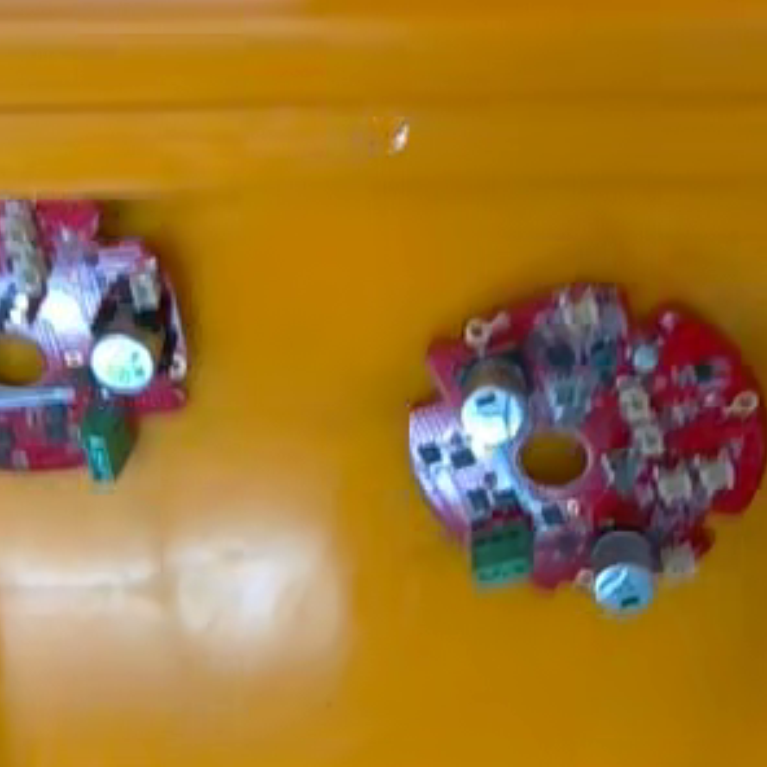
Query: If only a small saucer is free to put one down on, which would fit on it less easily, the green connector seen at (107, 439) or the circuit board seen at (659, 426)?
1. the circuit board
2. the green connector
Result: 1
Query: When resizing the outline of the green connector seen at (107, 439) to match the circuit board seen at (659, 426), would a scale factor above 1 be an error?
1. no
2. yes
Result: 1
